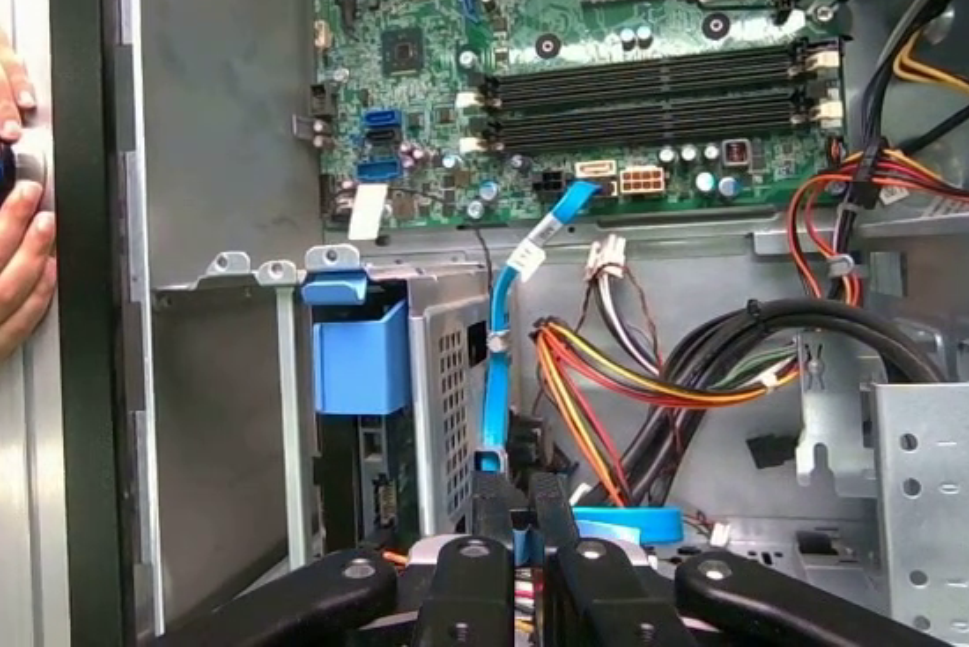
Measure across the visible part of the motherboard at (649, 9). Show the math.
Real size ≈ 24.2 cm
Endpoints: (316, 15), (833, 6)
Size in pixels = √((833 − 316)² + (15 − 6)²) = 517 px
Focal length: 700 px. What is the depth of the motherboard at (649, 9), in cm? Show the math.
Distance from the camera = focal length × real size ÷ size in pixels = 700 × 24.2 ÷ 517 = 32.8 cm
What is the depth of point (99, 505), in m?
0.198
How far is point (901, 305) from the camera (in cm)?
24.1
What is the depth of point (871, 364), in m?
0.250
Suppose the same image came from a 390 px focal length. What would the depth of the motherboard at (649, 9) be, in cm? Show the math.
Distance from the camera = focal length × real size ÷ size in pixels = 390 × 24.2 ÷ 517 = 18.3 cm
